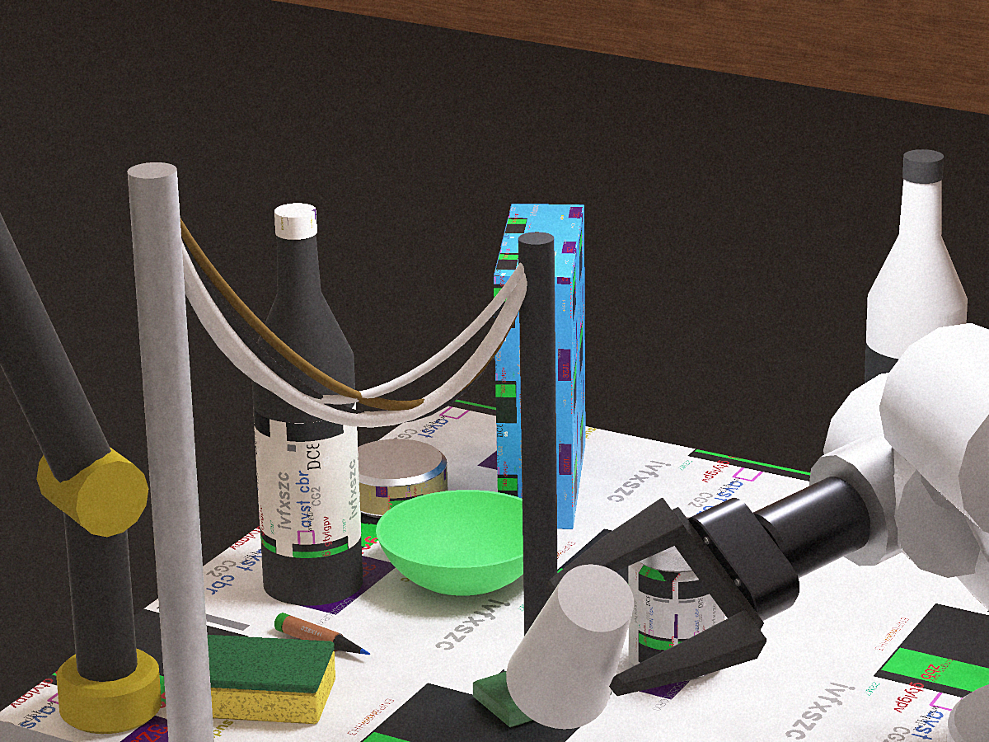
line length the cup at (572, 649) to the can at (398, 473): 0.58 m.
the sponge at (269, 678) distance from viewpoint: 1.96 m.
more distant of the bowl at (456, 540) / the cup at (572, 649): The bowl.
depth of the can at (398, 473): 2.25 m.
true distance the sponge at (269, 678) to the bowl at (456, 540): 0.28 m.
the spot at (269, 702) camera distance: 1.96 m.
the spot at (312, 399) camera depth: 1.80 m.
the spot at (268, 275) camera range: 5.04 m.
